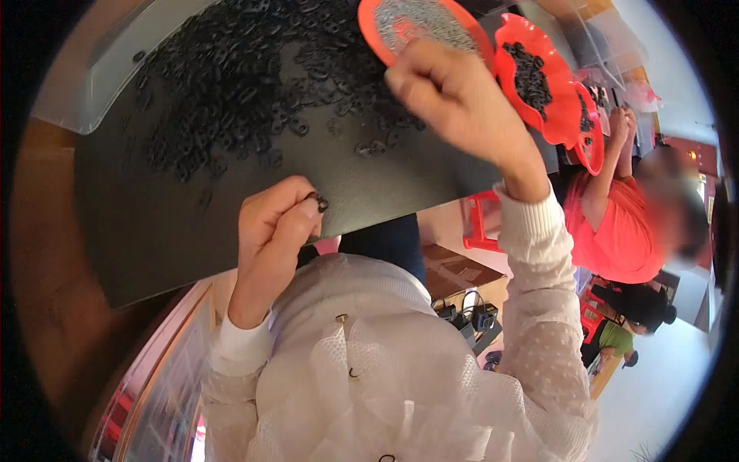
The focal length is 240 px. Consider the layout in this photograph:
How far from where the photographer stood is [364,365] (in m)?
0.186

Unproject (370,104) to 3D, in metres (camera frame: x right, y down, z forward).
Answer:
(0.001, -0.134, 0.226)

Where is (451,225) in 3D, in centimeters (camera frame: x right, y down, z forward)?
(41.4, -3.1, 114.7)

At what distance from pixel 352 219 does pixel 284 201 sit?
0.101 metres

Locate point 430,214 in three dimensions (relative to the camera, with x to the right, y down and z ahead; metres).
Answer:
(0.304, -0.080, 1.144)

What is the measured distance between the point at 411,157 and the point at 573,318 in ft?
0.890

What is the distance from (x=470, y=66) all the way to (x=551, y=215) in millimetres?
157

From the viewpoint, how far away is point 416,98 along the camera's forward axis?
13.8 cm

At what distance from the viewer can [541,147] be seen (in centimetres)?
31.6

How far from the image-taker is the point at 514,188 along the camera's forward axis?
0.573 feet

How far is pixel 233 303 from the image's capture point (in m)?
0.182

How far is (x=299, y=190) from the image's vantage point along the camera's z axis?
0.162 meters

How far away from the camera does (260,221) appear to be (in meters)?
0.150

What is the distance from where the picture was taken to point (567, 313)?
183 millimetres

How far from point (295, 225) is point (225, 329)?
14.2 centimetres

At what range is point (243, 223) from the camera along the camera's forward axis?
150 millimetres
